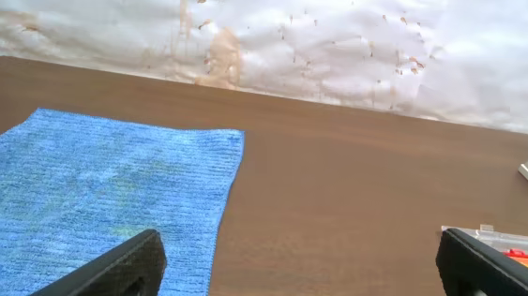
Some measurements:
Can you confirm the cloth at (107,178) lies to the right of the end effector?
nope
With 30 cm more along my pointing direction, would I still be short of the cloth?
nope
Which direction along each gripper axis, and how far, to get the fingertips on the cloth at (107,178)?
22.5 cm to the left, 12.3 cm down and 20.1 cm forward
